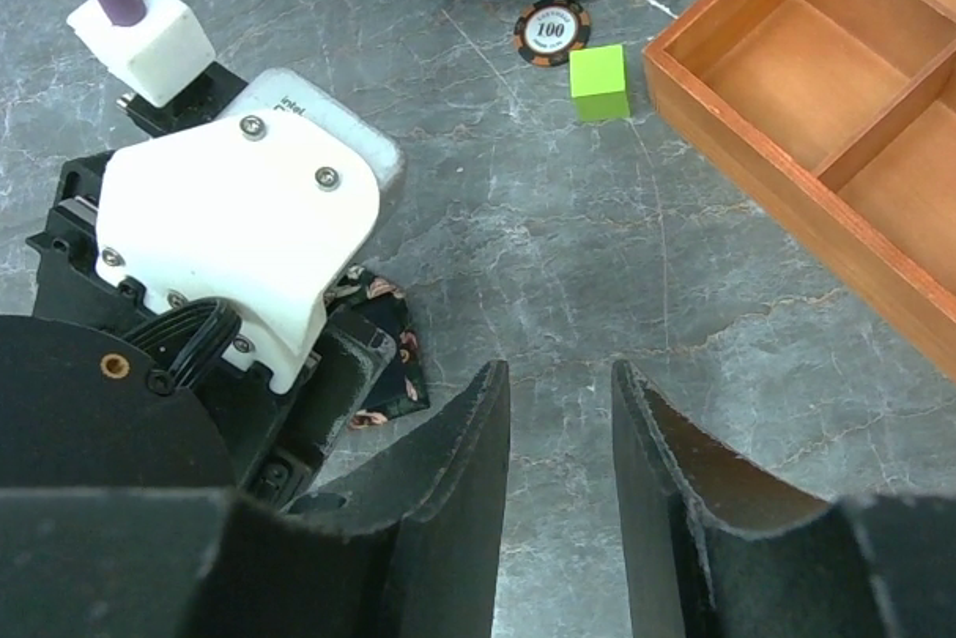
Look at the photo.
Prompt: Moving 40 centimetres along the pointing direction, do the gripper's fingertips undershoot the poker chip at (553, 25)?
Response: No.

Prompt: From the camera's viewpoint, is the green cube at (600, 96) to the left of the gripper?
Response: No.

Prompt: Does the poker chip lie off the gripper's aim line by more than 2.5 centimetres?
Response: Yes.

